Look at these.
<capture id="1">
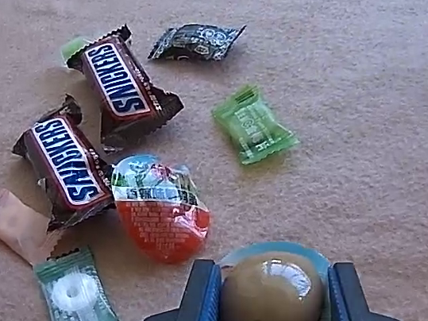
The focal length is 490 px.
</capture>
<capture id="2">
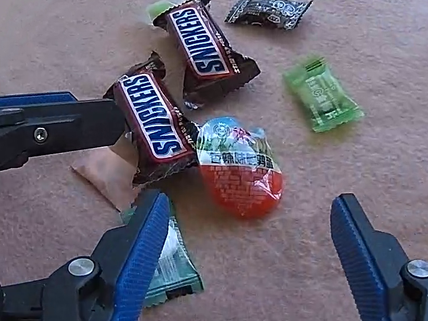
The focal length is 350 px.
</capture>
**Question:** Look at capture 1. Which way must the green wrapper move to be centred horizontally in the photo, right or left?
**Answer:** Right.

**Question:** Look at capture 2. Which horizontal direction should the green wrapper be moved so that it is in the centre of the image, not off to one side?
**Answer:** Left.

